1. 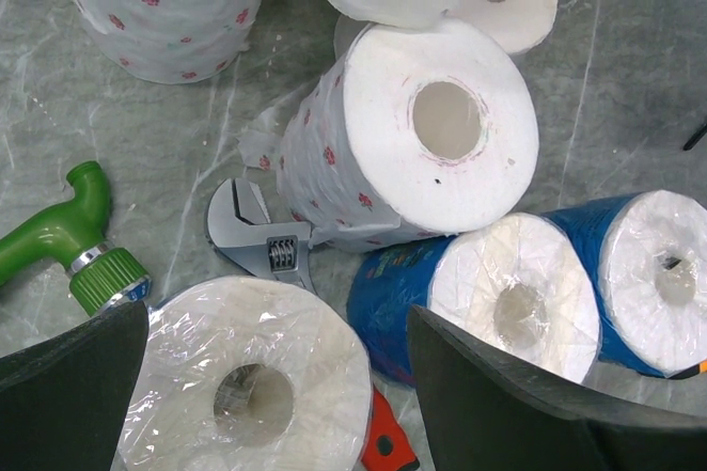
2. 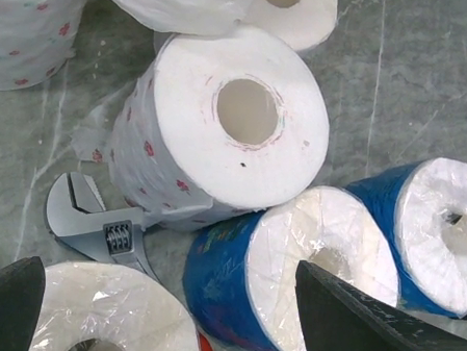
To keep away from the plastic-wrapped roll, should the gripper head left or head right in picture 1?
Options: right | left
left
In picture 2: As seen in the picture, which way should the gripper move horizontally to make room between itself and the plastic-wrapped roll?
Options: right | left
left
